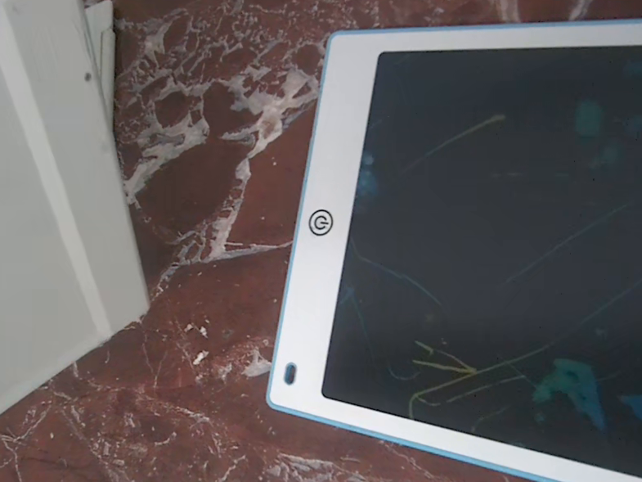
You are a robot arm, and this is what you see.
### Would you say the point at (415, 478) is behind the point at (141, 398), depth-wise, from the camera's view?
no

### The point at (280, 447) is it farther from camera than the point at (26, 470)?
no

### From the camera's point of view, which is nearer: the point at (251, 420) or the point at (240, 34)?
the point at (251, 420)

### What's the distance from my viewpoint to the point at (546, 55)? A rough figure will do.
275 mm

### distance the point at (546, 55) and the point at (26, 470)
A rough figure will do.
367 mm

### Could you tell me how far apart the point at (280, 447) and the point at (240, 34) really are? A rough figure will do.
221 mm

### Any idea how far the point at (251, 420) is from the point at (415, 478)? A rough figure will do.
88 mm

